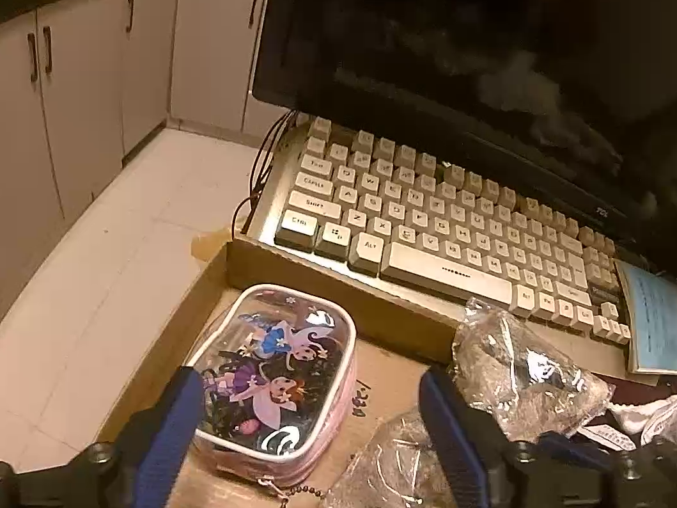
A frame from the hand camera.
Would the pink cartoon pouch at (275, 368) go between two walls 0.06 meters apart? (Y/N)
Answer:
N.
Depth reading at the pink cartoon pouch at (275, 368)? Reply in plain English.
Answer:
It's roughly 0.177 meters from the lens.
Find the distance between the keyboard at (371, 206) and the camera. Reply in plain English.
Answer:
The camera is 0.277 meters from the keyboard at (371, 206).
